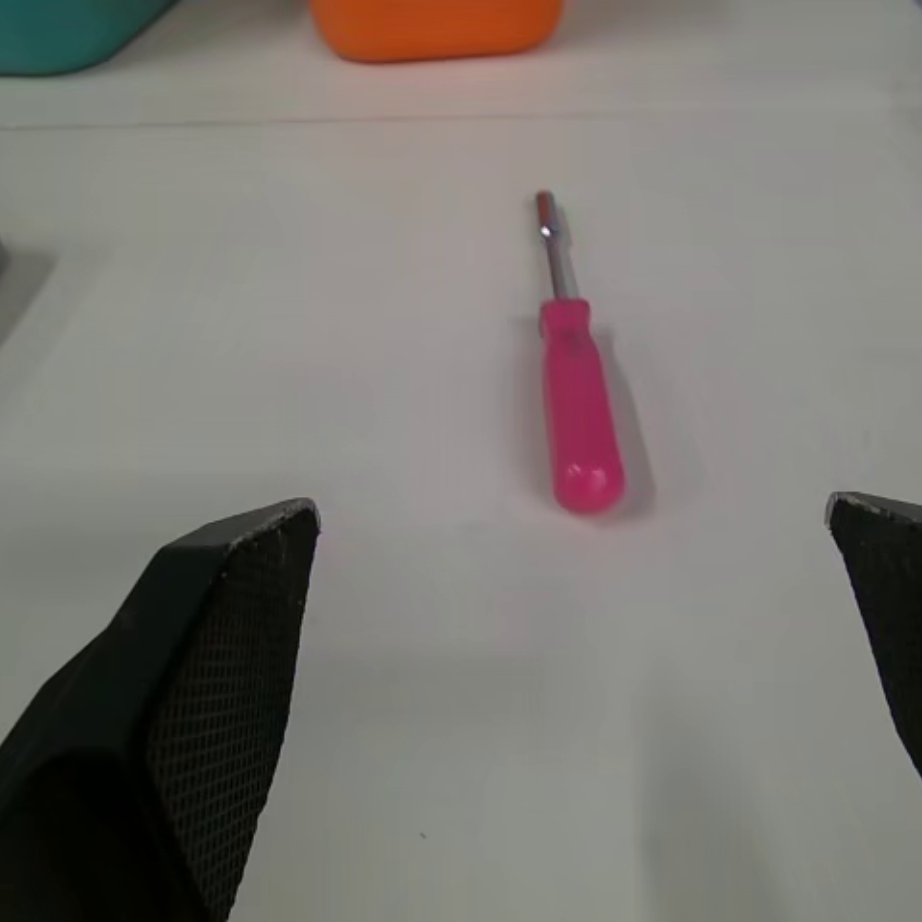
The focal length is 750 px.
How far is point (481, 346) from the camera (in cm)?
25.0
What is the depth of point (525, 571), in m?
0.196
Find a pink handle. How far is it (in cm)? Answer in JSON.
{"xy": [590, 481], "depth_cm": 20.3}
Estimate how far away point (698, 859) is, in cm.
14.9
